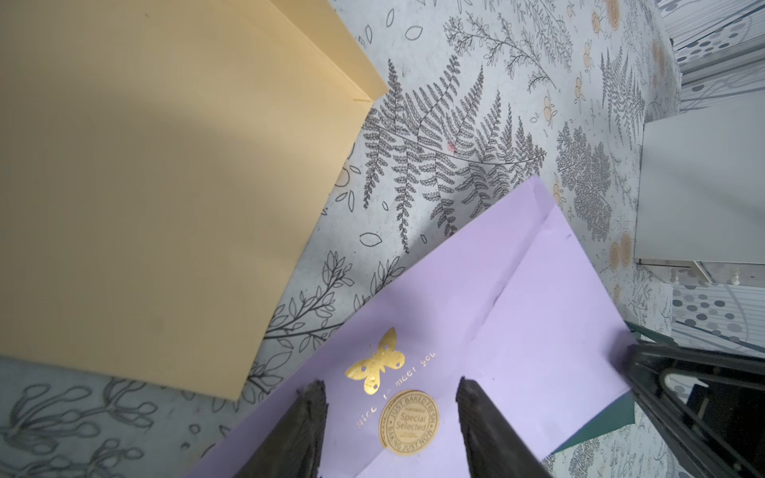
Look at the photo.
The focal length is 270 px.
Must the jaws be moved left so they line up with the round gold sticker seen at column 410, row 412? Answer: No.
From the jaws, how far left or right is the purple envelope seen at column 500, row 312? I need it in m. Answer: Approximately 0.056m to the right.
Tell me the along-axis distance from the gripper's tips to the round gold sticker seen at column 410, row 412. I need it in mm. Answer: Roughly 11mm ahead of the tips.
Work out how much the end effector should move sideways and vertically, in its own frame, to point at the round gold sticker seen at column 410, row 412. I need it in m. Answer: Shift 0.010m to the right and 0.027m down.
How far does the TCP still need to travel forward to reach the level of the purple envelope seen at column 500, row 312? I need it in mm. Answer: Around 42mm to go.
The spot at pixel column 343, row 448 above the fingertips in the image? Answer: No.
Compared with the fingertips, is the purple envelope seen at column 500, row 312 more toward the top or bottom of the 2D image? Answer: The purple envelope seen at column 500, row 312 is closer to the top edge than the fingertips.
